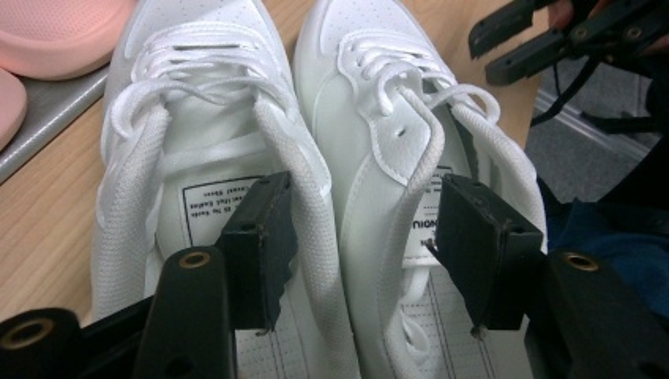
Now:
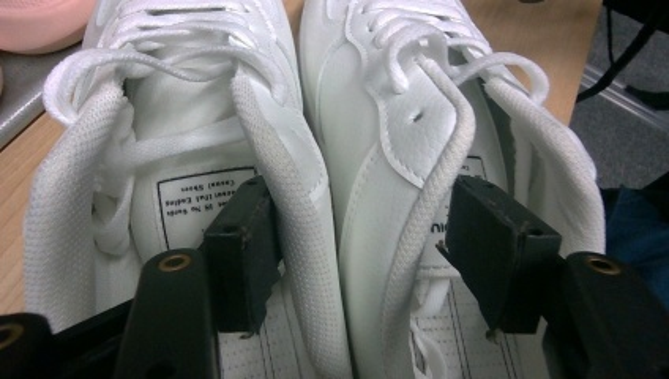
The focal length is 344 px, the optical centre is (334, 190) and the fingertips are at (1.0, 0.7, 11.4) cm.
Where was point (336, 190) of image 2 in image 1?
[336, 193]
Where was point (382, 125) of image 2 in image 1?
[373, 139]
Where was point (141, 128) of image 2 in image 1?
[168, 143]
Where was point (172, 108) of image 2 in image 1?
[195, 126]
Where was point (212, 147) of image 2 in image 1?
[231, 158]
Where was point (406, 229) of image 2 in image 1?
[395, 222]
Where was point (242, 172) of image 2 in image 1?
[257, 179]
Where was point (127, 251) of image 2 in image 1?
[151, 251]
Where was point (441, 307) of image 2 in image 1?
[422, 294]
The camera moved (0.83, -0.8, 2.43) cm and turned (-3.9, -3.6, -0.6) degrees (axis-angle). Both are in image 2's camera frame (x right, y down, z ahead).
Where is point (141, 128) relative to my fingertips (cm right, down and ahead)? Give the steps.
Match in image 1: (168, 143)
Lens distortion: small
With the camera's turn undone = (168, 143) rotated by (3.9, 3.6, 0.6) degrees = (193, 119)
Parallax in x = 193 - 141 = 52 px
Pixels from centre = 193 - 334 = -141 px
Depth = (focal length * move right - pixels from centre * move ahead) / parallax = (344 * 0.83 - (-141) * 2.43) / 52 = (285.52 - (-342.63)) / 52 = 628.15 / 52 = 12.1 cm
Right of the camera = (x - centre x) * depth / focal length = (141 - 334) * 12.1 / 344 = -6.8 cm
Down from the camera = (y - centre y) * depth / focal length = (128 - 190) * 12.1 / 344 = -2.2 cm
From the fingertips = (right, down, depth) - fingertips = (-6.8, -2.2, 12.1) - (1.0, 0.7, 11.4) = (-7.8, -2.9, 0.7) cm
If I closed now, would that point be between the fingertips? no
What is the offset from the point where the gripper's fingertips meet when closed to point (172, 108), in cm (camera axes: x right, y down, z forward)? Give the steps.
Match in image 1: (195, 126)
Lens distortion: small
With the camera's turn undone = (195, 126) rotated by (3.9, 3.6, 0.6) degrees = (218, 102)
Parallax in x = 218 - 172 = 46 px
Pixels from centre = 218 - 334 = -116 px
Depth = (focal length * move right - pixels from centre * move ahead) / parallax = (344 * 0.83 - (-116) * 2.43) / 46 = (285.52 - (-281.88)) / 46 = 567.4 / 46 = 12.3 cm
Right of the camera = (x - centre x) * depth / focal length = (172 - 334) * 12.3 / 344 = -5.8 cm
Down from the camera = (y - centre y) * depth / focal length = (108 - 190) * 12.3 / 344 = -2.9 cm
From the fingertips = (right, down, depth) - fingertips = (-5.8, -2.9, 12.3) - (1.0, 0.7, 11.4) = (-6.8, -3.6, 0.9) cm
If I closed now, would that point be between the fingertips? no
